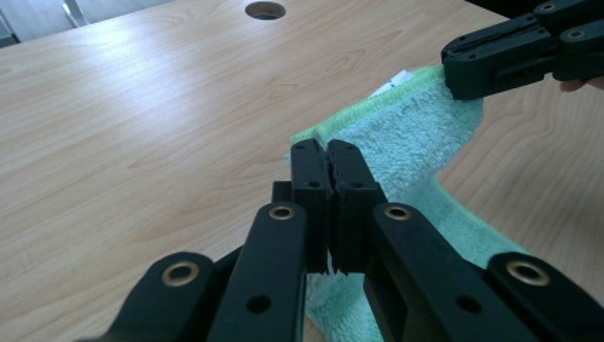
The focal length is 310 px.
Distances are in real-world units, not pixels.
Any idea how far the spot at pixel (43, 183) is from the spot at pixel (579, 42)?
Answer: 299mm
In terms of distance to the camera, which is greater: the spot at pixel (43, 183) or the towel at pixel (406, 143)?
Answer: The spot at pixel (43, 183)
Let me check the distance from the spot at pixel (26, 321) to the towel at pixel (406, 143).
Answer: 201mm
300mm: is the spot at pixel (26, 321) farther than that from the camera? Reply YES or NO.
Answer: NO
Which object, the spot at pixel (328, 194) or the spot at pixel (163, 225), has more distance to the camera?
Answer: The spot at pixel (163, 225)
